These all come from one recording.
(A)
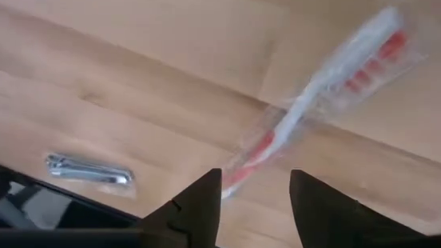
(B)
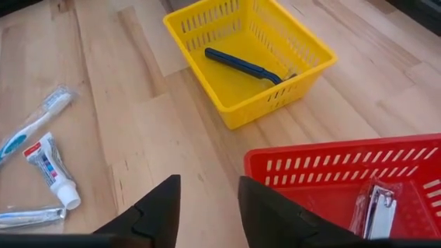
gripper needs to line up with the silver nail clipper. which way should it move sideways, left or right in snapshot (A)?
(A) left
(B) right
A
